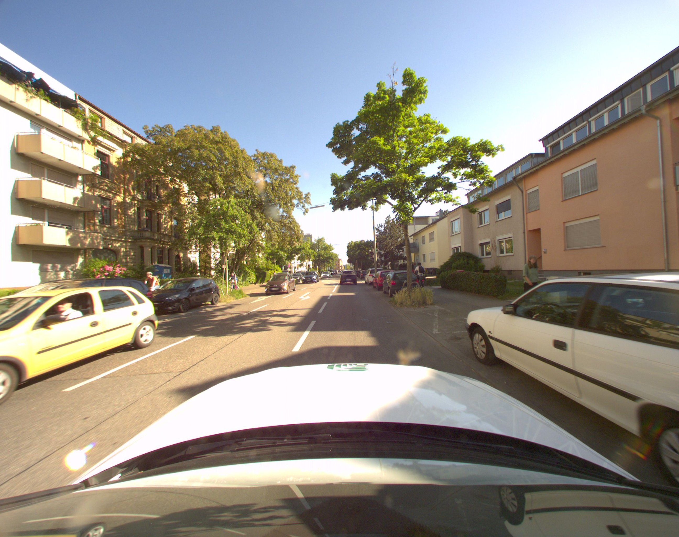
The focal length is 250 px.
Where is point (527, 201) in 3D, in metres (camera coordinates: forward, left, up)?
(18.92, -13.63, 4.83)

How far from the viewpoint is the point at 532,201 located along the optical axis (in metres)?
18.6

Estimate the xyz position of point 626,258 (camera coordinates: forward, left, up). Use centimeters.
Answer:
(1225, -1361, 42)

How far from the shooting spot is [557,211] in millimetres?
16086

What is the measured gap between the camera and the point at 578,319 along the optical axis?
239 centimetres

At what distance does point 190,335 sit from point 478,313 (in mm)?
6727

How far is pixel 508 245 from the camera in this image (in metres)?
23.6

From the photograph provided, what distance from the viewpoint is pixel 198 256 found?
33.6 meters

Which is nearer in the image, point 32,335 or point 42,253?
point 32,335

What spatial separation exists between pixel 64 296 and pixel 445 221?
1549 inches

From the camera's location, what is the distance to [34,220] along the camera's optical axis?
16.0 m

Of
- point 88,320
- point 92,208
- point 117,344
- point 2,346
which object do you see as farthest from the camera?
point 92,208

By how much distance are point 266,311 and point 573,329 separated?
30.6 ft

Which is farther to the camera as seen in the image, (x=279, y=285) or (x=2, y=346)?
(x=279, y=285)

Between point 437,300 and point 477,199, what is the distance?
462cm

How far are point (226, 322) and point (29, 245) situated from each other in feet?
57.1

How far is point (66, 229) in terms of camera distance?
53.5ft

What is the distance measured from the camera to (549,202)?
16.7 m

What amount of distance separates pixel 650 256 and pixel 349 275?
19.8 meters

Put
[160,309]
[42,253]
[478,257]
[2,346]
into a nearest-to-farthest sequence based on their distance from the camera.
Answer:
[2,346]
[160,309]
[42,253]
[478,257]

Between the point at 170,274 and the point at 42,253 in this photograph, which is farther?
the point at 170,274

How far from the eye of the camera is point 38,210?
53.4 feet

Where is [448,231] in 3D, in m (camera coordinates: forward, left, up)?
(30.98, -12.74, 4.24)
